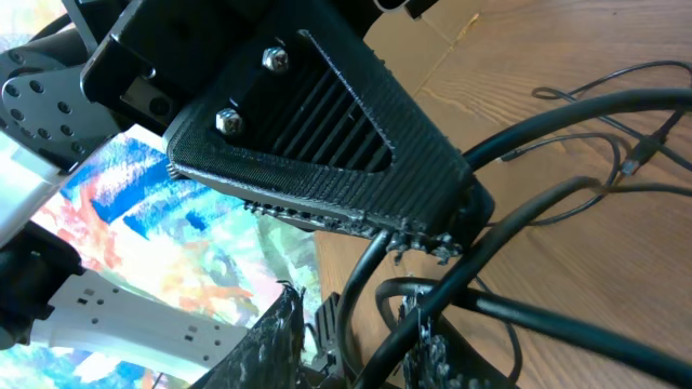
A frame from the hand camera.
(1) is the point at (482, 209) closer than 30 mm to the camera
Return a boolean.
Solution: false
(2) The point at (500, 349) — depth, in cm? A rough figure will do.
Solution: 33
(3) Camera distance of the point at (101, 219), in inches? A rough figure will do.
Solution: 36
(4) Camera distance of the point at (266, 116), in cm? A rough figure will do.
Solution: 9
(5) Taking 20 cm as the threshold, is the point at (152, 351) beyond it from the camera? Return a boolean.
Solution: true
